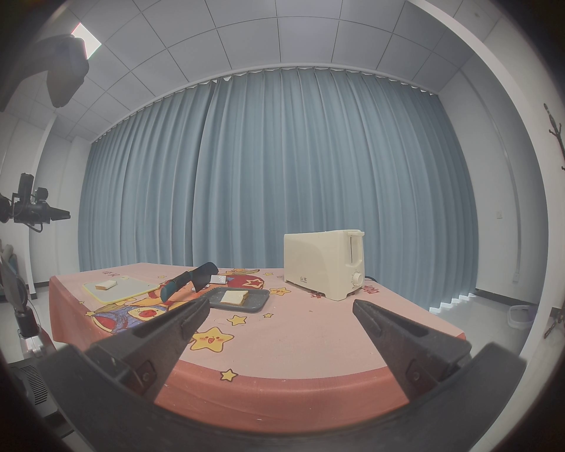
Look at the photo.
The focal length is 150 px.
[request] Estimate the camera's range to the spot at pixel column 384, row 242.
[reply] 114.8 cm.
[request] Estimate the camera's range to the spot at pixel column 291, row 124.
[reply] 127.5 cm.
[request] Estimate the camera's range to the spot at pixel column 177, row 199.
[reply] 127.3 cm.
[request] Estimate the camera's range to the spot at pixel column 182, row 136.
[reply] 130.8 cm.
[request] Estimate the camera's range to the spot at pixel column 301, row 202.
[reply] 122.3 cm.
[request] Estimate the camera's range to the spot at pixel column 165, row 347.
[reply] 4.9 cm.
